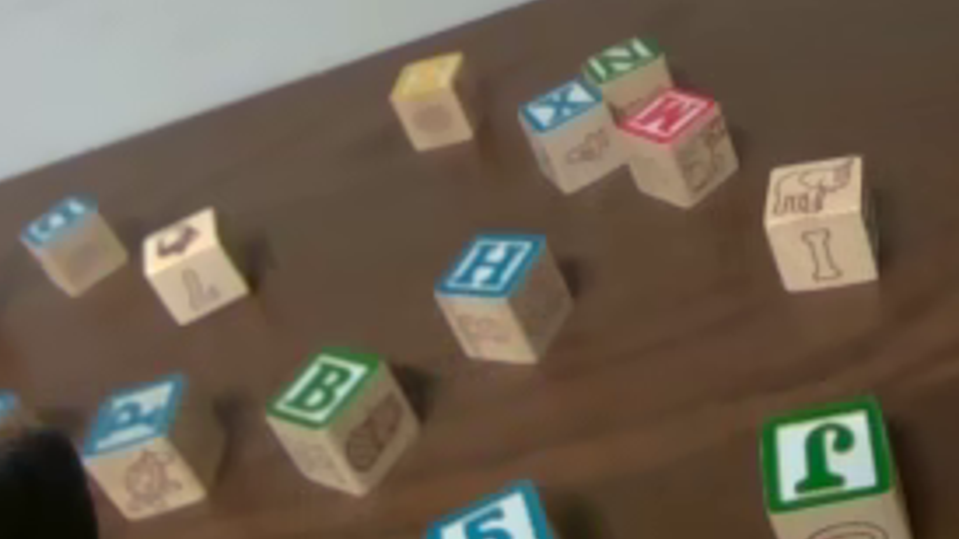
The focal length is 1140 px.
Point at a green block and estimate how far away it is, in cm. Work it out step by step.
Location: (824, 446)
Endpoints: (763, 467), (886, 442)
Apparent span = √((886 - 763)² + (467 - 442)²) = 126 px
Physical span ≈ 3.0 cm
Depth = focal length · physical span / apparent span = 1140 · 3.0 / 126 = 27.1 cm
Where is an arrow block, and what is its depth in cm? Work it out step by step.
Location: (194, 278)
Endpoints: (172, 228), (210, 311)
Apparent span = √((210 - 172)² + (311 - 228)²) = 91 px
Physical span ≈ 3.7 cm
Depth = focal length · physical span / apparent span = 1140 · 3.7 / 91 = 46.4 cm
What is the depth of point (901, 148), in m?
0.415
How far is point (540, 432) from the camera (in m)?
0.348
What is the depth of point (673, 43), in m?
0.538
